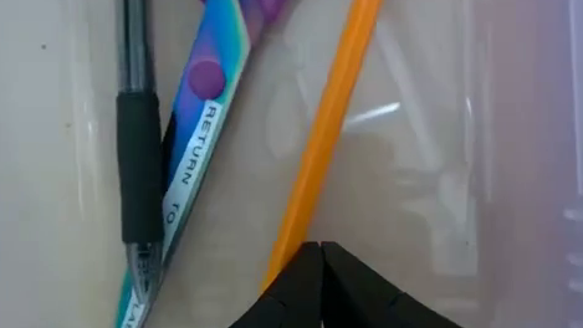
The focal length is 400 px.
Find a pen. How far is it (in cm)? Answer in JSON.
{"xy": [137, 116], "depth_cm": 10.2}
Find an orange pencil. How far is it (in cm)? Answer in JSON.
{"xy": [358, 10], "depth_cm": 9.7}
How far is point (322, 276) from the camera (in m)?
0.086
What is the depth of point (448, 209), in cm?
10.2
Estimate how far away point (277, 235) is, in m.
0.108
